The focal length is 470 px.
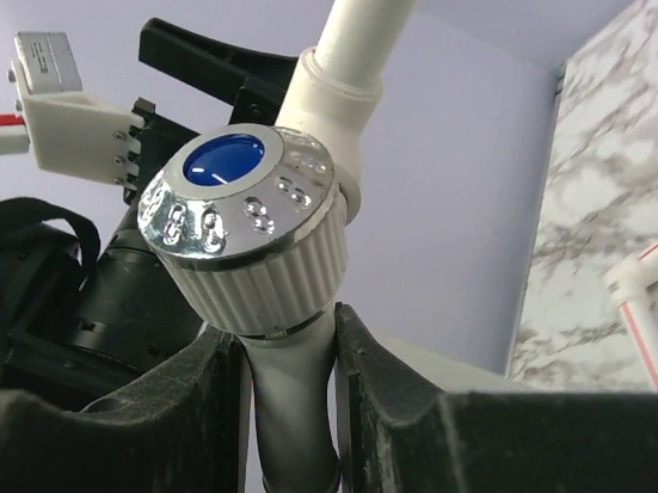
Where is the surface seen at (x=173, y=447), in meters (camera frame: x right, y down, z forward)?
(-0.020, 0.026, 0.060)

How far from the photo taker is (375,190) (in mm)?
701

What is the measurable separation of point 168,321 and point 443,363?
7.24 inches

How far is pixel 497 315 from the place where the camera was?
703 mm

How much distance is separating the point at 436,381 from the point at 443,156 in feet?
1.70

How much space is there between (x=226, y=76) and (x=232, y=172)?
142 mm

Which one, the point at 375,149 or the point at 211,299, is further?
the point at 375,149

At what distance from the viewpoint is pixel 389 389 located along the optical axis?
8.1 cm

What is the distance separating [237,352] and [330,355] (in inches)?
0.93

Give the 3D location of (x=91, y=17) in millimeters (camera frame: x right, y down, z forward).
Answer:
(-336, -324, 650)

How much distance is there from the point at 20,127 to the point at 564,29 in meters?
0.81

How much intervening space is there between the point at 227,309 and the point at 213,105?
2.043 ft

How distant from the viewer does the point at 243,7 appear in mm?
717

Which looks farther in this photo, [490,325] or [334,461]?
[490,325]

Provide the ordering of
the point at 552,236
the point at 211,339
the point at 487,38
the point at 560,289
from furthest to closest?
the point at 487,38, the point at 552,236, the point at 560,289, the point at 211,339

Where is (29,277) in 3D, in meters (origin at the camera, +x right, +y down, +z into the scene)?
(-0.119, 0.012, 0.179)

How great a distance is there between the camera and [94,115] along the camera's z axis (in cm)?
21.9

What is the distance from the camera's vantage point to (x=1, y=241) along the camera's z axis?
18.0 centimetres

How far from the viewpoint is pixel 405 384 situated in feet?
0.27

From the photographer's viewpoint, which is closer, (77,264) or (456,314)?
(77,264)

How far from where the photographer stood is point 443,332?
674mm

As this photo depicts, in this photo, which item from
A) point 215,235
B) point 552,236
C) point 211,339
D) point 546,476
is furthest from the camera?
point 552,236

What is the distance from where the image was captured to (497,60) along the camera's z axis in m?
0.82
